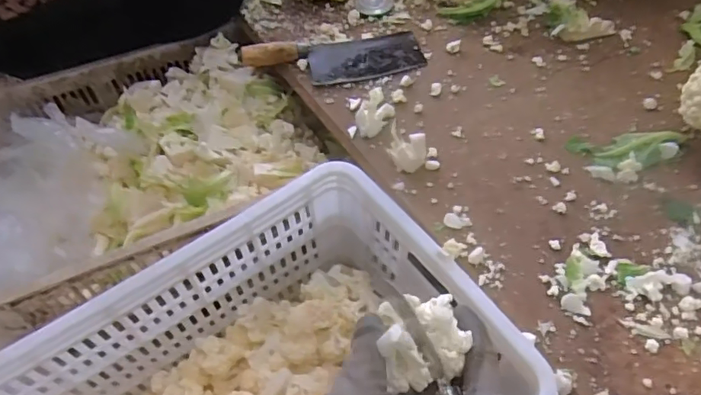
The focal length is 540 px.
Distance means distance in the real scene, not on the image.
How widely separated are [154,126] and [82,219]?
0.17 metres

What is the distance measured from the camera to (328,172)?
0.61 meters

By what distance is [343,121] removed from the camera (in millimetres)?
718

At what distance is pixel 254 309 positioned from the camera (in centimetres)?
68.4

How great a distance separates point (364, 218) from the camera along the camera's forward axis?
65.6 centimetres

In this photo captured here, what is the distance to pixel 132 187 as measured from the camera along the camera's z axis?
2.395 ft

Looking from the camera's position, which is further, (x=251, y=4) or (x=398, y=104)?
(x=251, y=4)

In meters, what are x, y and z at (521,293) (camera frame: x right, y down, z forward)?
(0.173, 0.097, 0.549)

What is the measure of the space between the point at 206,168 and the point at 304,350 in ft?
0.90

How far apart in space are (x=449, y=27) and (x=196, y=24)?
398 millimetres

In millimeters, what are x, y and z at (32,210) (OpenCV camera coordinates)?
(-411, 16, 702)

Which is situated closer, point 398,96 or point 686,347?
point 686,347

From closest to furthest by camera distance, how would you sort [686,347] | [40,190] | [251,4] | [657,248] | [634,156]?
1. [686,347]
2. [657,248]
3. [634,156]
4. [40,190]
5. [251,4]

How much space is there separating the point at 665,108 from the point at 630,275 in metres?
0.26

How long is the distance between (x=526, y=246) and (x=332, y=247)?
0.27 metres

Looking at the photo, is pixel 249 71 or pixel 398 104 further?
pixel 249 71

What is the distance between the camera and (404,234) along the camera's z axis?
0.58 m

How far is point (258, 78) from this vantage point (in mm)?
861

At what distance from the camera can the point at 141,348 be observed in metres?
0.63

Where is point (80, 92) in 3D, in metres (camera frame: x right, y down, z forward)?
(-0.429, -0.167, 0.863)

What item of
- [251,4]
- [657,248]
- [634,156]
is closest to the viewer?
[657,248]

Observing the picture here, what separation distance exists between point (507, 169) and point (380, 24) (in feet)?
1.08

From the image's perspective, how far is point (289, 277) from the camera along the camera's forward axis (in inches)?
28.67
